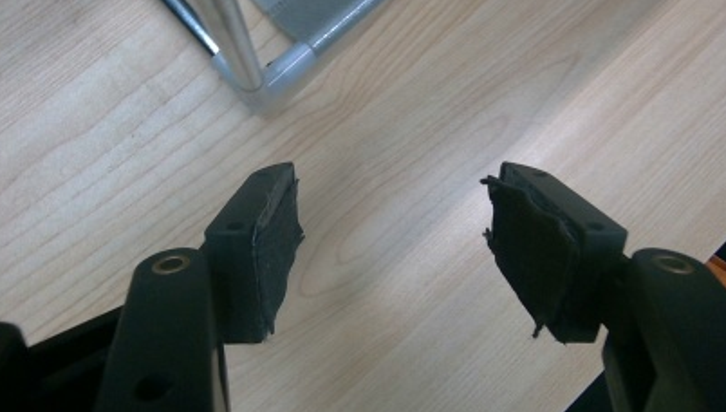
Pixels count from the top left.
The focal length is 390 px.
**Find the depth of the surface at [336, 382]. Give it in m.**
0.178m.

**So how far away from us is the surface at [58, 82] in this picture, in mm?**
163mm.

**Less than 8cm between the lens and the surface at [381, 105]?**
No.

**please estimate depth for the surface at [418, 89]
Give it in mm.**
181mm.

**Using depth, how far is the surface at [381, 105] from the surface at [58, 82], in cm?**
13.6cm.

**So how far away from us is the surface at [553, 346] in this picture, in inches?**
7.5in.

